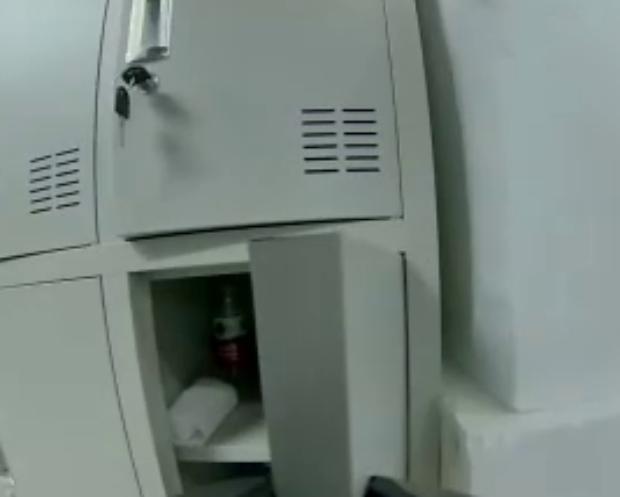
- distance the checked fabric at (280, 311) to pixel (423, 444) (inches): Not visible.
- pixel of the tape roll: Can't see any tape roll.
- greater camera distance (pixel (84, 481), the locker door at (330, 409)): pixel (84, 481)
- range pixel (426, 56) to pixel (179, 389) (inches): 20.9
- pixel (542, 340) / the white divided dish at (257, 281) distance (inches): White divided dish not found.
